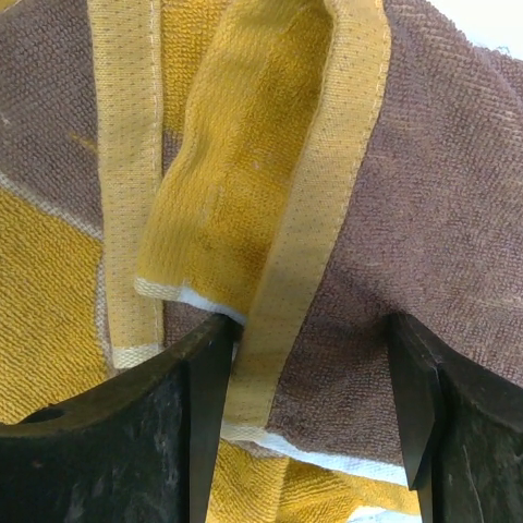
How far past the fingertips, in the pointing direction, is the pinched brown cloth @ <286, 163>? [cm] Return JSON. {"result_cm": 2.4}
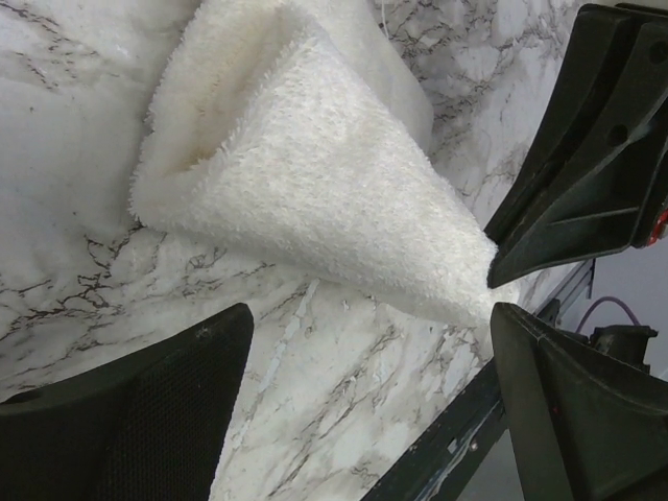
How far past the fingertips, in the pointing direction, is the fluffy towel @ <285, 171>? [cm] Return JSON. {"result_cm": 2.6}
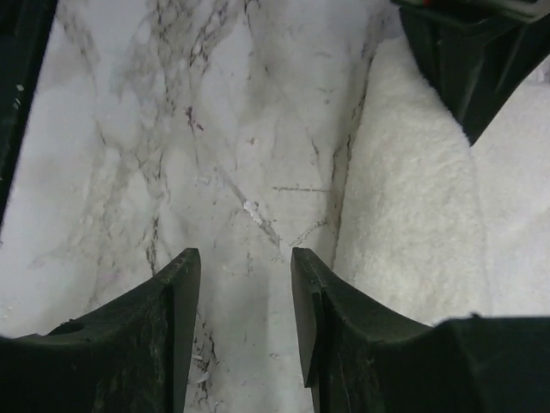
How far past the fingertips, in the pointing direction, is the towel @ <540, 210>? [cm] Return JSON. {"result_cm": 6.4}
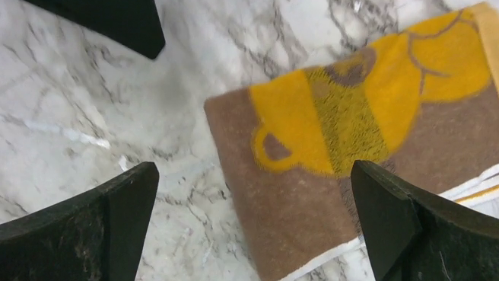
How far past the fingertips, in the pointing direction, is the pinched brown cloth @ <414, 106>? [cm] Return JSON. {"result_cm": 9.1}
